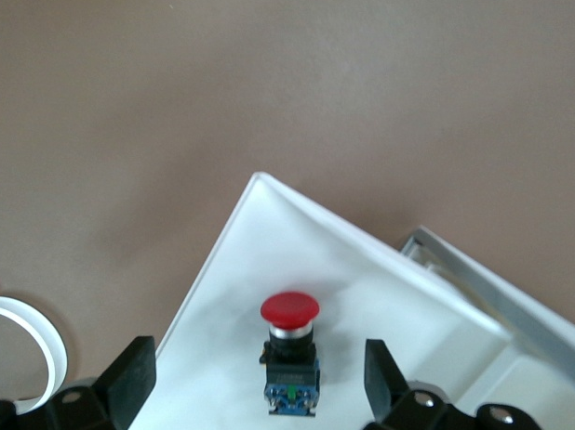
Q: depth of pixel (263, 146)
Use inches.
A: 15.2 inches
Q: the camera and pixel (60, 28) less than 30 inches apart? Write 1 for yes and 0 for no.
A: 1
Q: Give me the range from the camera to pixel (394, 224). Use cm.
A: 38.8 centimeters
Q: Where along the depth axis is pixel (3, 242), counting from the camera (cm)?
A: 43.9 centimeters
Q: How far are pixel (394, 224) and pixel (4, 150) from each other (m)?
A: 0.454 meters
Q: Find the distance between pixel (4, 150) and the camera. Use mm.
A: 415 millimeters
